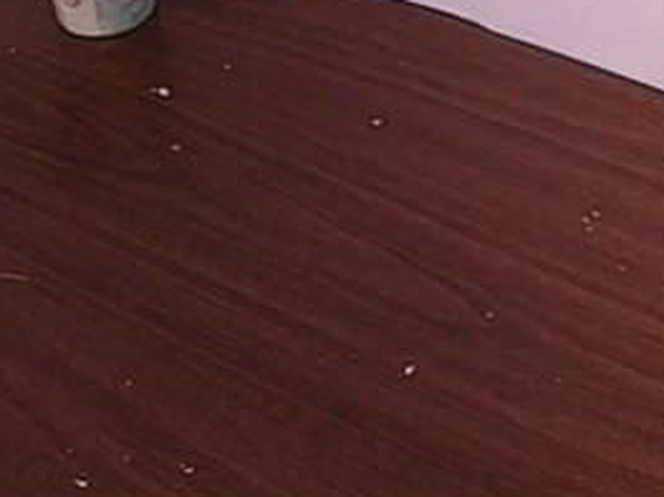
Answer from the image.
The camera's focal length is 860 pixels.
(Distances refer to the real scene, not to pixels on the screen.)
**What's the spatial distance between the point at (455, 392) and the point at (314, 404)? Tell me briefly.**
Straight line: 6.6 centimeters.

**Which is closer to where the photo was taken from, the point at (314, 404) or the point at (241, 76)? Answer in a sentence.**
The point at (314, 404) is in front.

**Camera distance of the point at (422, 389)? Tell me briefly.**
39.5 centimeters from the camera.

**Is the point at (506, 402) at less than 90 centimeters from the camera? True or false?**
True.

